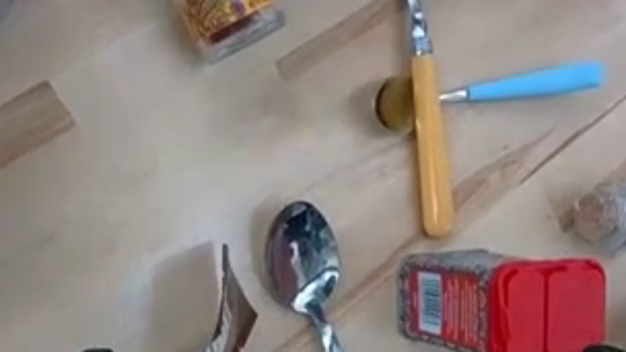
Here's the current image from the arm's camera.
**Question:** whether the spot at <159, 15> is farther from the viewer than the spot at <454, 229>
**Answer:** no

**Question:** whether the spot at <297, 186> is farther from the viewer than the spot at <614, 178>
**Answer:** no

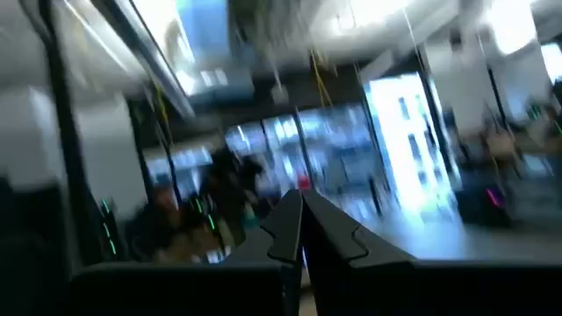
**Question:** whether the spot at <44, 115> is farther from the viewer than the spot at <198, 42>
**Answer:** no

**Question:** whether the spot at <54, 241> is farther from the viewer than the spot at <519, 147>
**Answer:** no

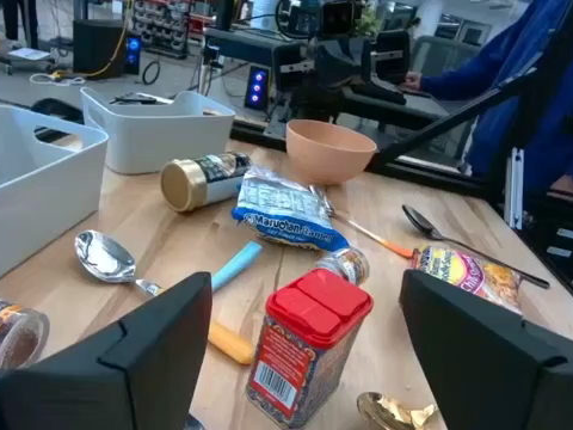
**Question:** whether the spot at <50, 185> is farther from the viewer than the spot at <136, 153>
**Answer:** no

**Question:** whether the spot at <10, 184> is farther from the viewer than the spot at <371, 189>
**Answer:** no

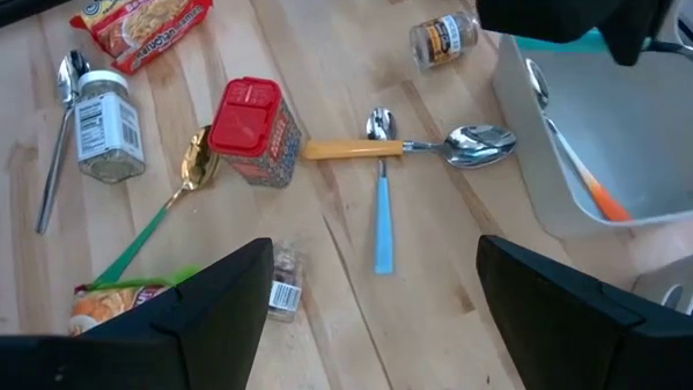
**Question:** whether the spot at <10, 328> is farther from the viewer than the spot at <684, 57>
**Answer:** yes

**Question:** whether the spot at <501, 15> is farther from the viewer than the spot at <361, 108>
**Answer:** no

